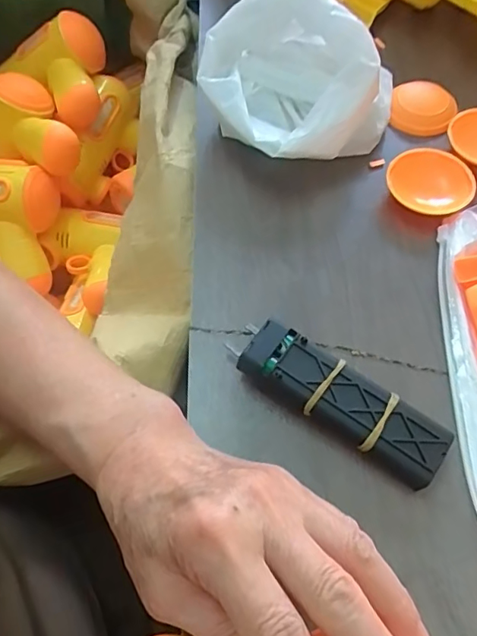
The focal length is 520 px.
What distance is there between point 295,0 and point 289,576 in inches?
13.94

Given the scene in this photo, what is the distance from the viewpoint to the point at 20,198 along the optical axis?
1.443ft

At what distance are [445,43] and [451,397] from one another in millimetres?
322

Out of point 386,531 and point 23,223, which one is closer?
point 386,531

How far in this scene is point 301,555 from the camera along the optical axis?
0.173m

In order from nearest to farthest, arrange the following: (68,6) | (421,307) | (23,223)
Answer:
(421,307), (23,223), (68,6)

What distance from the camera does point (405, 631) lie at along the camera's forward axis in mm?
182

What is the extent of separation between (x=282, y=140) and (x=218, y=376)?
15.6 centimetres

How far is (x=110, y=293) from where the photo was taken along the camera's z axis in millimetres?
388

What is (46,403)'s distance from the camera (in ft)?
0.771

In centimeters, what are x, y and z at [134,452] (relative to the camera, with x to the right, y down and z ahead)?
(-4.5, 5.8, 22.0)

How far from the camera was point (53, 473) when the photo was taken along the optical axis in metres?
0.303

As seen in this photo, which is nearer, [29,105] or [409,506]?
[409,506]

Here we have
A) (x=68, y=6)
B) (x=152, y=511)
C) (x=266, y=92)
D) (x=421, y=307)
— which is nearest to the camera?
(x=152, y=511)

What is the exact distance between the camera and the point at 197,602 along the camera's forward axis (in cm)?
18.6

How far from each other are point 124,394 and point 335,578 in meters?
0.123

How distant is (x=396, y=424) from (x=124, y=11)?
497mm

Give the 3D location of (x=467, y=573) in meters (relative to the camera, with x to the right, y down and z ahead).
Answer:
(0.105, 0.118, 0.237)

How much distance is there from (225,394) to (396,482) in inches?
3.88

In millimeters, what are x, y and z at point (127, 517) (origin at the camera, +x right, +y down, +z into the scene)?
(-43, 78, 198)

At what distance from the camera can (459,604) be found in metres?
0.231

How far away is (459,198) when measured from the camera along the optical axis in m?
0.335
